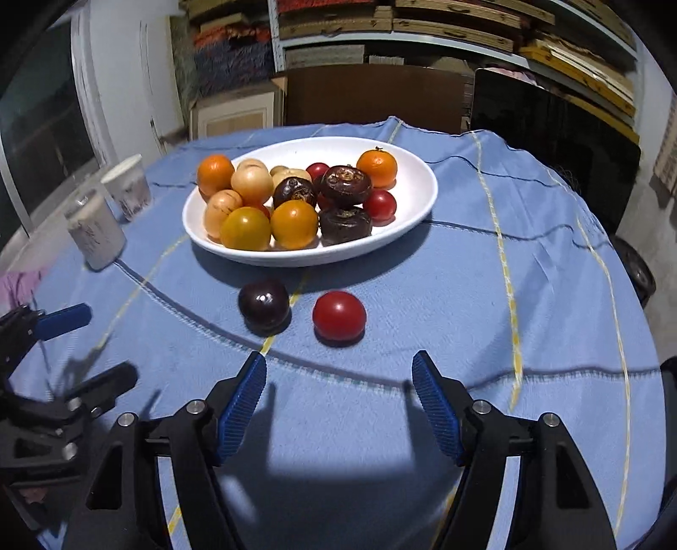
The real width of the red cherry tomato at (339,316) is roughly 3.1 cm.
The estimated depth of the dark fruit at (346,186) from the camera is 19.1 cm.
Along the camera's viewing axis, the white oval plate at (414,191) is 24.3 cm out.
